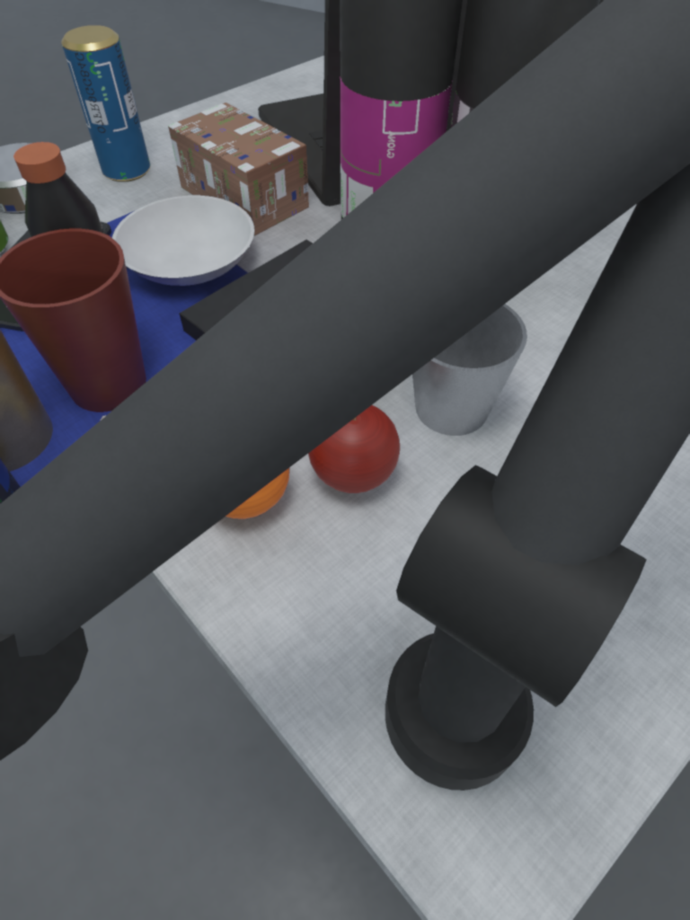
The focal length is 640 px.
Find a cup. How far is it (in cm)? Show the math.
Pixel: (84, 325)
Edge pixels: (54, 231), (86, 410)
Span in the image = sqrt((86 - 54)^2 + (410 - 231)^2) = 182 px
Real span: about 12.8 cm
Distance = focal length * real span / span in the image = 640 * 12.8 / 182 = 45.0 cm
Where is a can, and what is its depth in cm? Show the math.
Pixel: (107, 101)
Edge pixels: (82, 111), (133, 95)
Span in the image = sqrt((133 - 82)^2 + (111 - 95)^2) = 53 px
Real span: about 5.2 cm
Distance = focal length * real span / span in the image = 640 * 5.2 / 53 = 62.8 cm
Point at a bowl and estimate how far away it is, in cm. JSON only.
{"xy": [184, 239], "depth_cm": 62.3}
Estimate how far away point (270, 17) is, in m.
3.373
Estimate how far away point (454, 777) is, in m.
0.311
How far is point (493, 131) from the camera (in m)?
0.149
